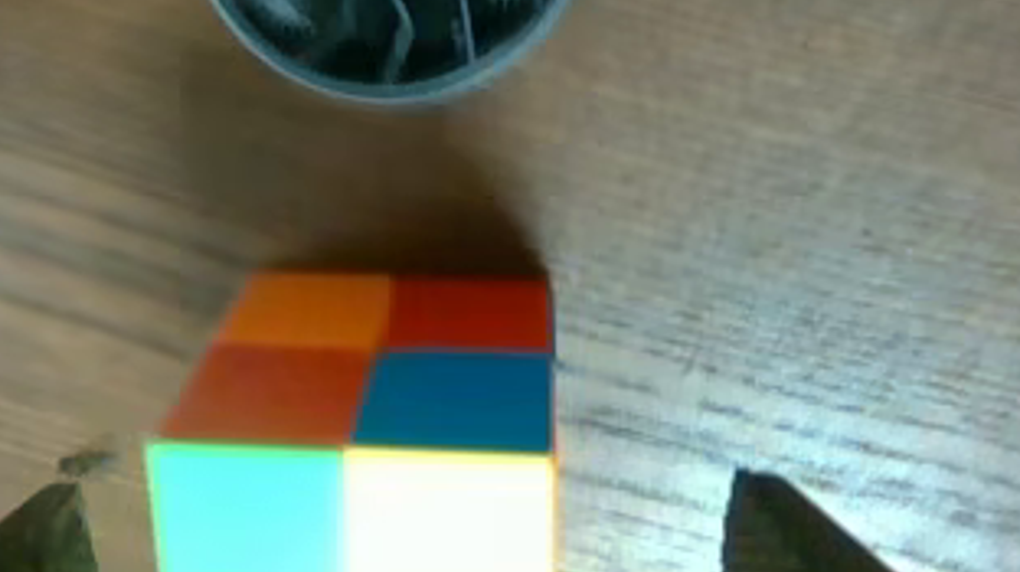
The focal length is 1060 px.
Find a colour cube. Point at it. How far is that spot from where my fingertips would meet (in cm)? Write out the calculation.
Where the fingertips would meet: at (377, 542), depth ≈ 9.5 cm
Colour cube: at (357, 439), depth ≈ 13.3 cm
Forward = object depth − fingertip depth = 13.3 − 9.5 = 3.8 cm
Right of the fingertips ≈ -0.2 cm
Down from the fingertips ≈ 0.1 cm
Distance = √(forward² + right² + down²) = √(3.8² + (-0.2)² + 0.1²) = 3.8 cm
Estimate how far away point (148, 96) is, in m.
0.169
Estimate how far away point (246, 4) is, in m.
0.138
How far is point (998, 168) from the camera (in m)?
0.154
